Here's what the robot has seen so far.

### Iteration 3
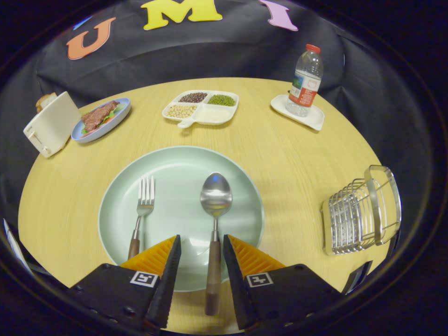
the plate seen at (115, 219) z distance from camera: 14.4 cm.
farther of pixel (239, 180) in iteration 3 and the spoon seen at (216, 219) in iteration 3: Pixel (239, 180) in iteration 3.
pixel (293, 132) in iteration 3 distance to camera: 27.6 cm.

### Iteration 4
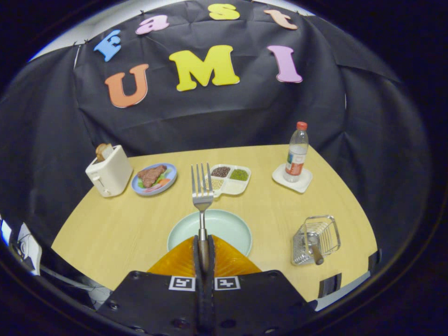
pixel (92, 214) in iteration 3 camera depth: 14.7 cm.
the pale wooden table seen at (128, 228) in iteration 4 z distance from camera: 34.5 cm.
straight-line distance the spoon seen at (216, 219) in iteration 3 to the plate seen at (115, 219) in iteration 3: 13.0 cm.
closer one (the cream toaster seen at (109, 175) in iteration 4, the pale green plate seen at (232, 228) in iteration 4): The pale green plate.
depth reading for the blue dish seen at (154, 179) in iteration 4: 52.8 cm.
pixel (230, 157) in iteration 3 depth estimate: 22.7 cm.
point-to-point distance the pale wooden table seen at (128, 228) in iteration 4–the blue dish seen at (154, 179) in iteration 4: 24.2 cm.
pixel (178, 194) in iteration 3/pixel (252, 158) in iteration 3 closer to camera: Pixel (178, 194) in iteration 3.
